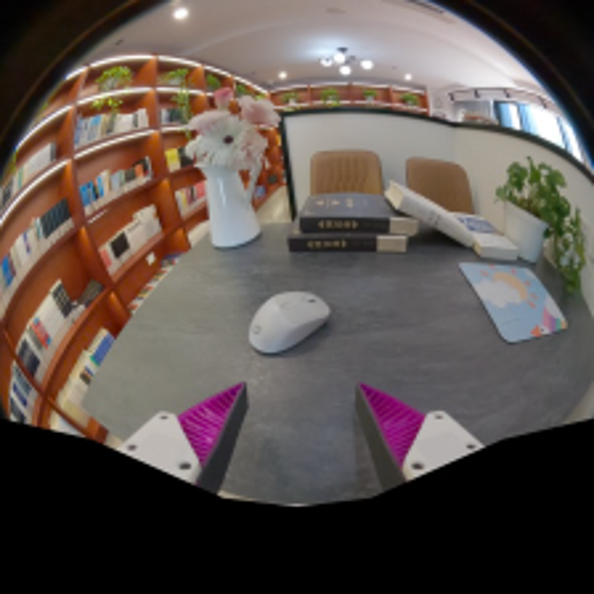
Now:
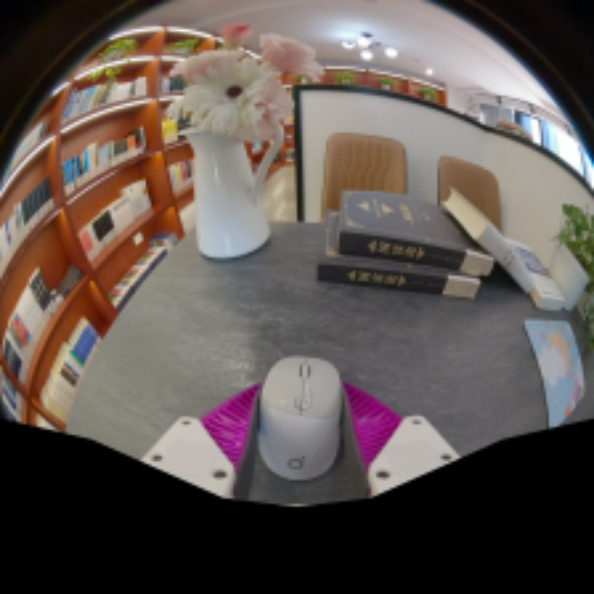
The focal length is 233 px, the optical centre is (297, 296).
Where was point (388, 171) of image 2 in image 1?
[366, 179]
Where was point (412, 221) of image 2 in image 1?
[352, 206]
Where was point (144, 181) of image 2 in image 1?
[153, 206]
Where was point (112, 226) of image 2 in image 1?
[128, 246]
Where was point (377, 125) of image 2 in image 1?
[354, 140]
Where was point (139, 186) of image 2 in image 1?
[149, 211]
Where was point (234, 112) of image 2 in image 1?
[229, 153]
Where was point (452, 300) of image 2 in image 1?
[386, 254]
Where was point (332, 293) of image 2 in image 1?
[298, 256]
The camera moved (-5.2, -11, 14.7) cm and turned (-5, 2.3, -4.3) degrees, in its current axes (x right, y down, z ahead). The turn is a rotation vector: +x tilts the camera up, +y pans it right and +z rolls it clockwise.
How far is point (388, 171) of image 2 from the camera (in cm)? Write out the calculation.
Match in image 1: (366, 179)
Lens distortion: too large to triangulate
Depth ≈ 95.4 cm
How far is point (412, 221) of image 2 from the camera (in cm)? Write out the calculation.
Match in image 1: (352, 206)
Lens distortion: too large to triangulate
Depth ≈ 28.8 cm
